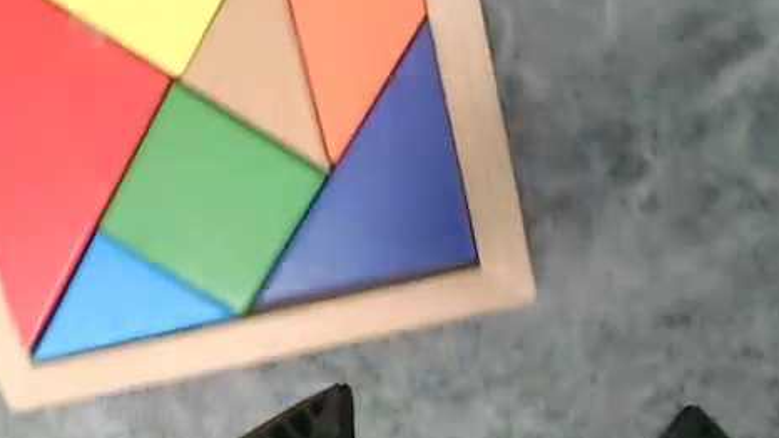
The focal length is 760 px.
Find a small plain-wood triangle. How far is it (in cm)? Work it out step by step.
Pixel: (258, 64)
Opposite edges: (184, 73), (298, 45)
Span in the image = √((298 - 184)² + (73 - 45)²) = 117 px
Real span ≈ 2.6 cm
Distance from the camera = focal length × real span / span in the image = 760 × 2.6 / 117 = 16.9 cm
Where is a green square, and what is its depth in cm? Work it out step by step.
Pixel: (209, 196)
Opposite edges: (135, 156), (283, 245)
Span in the image = √((283 - 135)² + (245 - 156)²) = 173 px
Real span ≈ 3.8 cm
Distance from the camera = focal length × real span / span in the image = 760 × 3.8 / 173 = 16.7 cm
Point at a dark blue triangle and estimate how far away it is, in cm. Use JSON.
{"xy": [381, 206], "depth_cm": 16.9}
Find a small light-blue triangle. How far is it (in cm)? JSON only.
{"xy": [122, 308], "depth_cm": 17.8}
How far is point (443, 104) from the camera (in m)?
0.162
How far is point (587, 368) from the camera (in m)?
0.178
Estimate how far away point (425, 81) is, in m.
0.162
